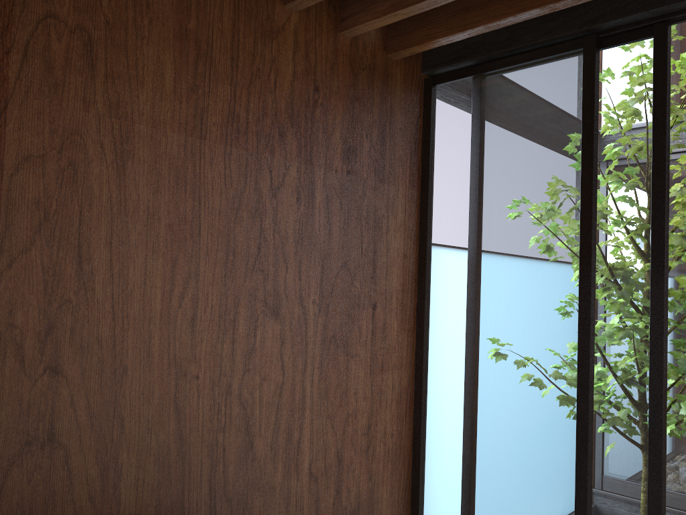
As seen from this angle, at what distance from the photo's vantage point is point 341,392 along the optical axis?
2.28 m

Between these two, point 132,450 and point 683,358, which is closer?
point 132,450

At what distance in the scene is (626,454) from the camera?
2.06 m

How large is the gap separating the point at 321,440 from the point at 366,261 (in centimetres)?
71

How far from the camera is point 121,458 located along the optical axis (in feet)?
5.39

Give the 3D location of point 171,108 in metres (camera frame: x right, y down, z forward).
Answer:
(-0.54, -0.45, 1.76)

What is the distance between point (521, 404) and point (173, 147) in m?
1.57

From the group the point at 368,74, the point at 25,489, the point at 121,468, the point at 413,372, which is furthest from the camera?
the point at 413,372

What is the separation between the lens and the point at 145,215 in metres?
1.70

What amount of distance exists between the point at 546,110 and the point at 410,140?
23.3 inches

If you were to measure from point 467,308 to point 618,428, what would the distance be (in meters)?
0.71

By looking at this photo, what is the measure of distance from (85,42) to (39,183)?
0.40 metres

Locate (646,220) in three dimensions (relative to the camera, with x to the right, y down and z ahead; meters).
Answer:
(1.02, -0.14, 2.06)

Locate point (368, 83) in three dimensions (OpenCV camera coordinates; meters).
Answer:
(0.07, -0.72, 2.41)

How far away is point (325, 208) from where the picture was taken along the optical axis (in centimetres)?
222

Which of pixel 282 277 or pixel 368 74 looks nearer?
pixel 282 277

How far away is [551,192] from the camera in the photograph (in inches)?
88.8

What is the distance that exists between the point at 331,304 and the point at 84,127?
1.06 m

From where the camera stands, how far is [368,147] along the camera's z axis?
7.88 ft

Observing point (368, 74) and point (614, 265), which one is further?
point (368, 74)

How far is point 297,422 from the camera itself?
6.94ft

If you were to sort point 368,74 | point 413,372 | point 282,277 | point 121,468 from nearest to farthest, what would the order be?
point 121,468 < point 282,277 < point 368,74 < point 413,372

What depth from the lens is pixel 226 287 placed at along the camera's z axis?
190cm
